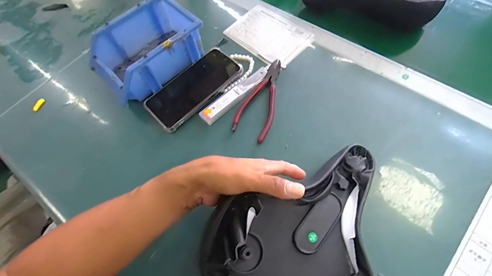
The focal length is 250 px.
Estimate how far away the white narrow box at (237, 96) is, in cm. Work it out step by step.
Edge pixels: (202, 119), (270, 65)
Physical size parallel to the image plane ≈ 14.5 cm
Apparent size = √((270 - 202)² + (119 - 65)²) = 87 px
Distance from the camera = focal length × physical size / apparent size = 250 × 14.5 / 87 = 41.7 cm
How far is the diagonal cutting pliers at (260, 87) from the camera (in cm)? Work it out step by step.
Edge pixels: (278, 59), (258, 143)
Physical size parallel to the image plane ≈ 14.3 cm
Apparent size = √((278 - 258)² + (143 - 59)²) = 86 px
Distance from the camera = focal length × physical size / apparent size = 250 × 14.3 / 86 = 41.6 cm
